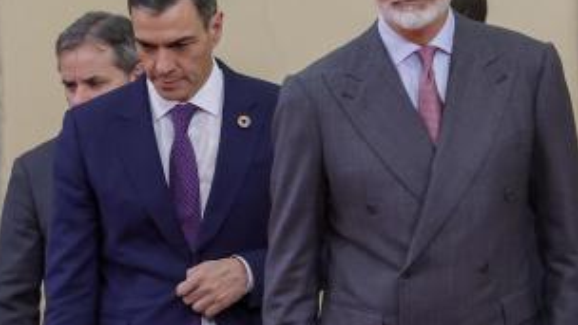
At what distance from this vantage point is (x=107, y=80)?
9.17 meters

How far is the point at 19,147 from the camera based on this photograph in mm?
12227

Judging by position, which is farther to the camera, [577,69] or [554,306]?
[577,69]

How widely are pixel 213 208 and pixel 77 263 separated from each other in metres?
0.27

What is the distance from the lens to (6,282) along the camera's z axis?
347 inches

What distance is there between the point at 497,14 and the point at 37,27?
1.48 meters

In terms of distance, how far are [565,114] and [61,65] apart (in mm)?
2389

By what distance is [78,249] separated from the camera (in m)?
7.87

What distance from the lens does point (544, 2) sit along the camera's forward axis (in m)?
11.3

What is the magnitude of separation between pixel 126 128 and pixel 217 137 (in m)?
0.16

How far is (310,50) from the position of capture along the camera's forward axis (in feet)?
38.3

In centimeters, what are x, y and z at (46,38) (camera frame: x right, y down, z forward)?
(-66, -34, 1215)

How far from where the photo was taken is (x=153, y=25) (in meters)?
7.83

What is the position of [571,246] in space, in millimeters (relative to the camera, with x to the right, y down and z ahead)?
(443, 131, 6948)

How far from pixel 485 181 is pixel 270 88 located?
125cm

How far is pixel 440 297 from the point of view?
6830 millimetres

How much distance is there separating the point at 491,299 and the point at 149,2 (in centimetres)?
121

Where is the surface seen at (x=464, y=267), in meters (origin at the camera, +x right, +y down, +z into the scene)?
(0.27, 0.16, 6.83)

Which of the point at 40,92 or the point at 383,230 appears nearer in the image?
the point at 383,230

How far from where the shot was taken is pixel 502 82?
274 inches

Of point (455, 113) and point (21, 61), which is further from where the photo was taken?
point (21, 61)
